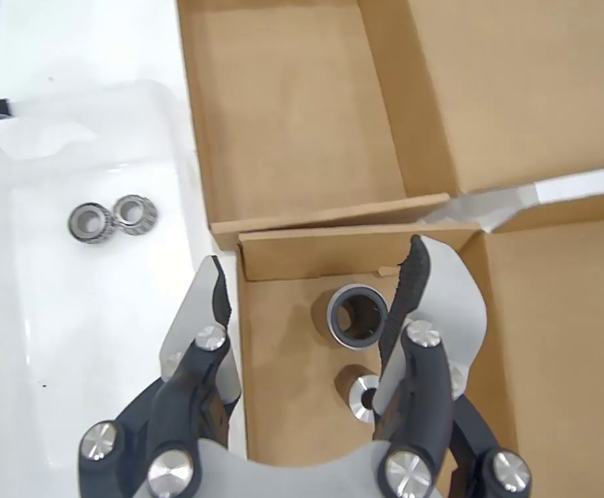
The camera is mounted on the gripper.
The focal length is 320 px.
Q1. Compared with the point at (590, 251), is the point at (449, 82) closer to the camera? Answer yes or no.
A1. no

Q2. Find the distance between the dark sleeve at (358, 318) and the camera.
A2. 27.4 cm

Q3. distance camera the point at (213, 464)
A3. 5.9 cm

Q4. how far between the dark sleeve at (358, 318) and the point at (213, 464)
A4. 22.6 cm

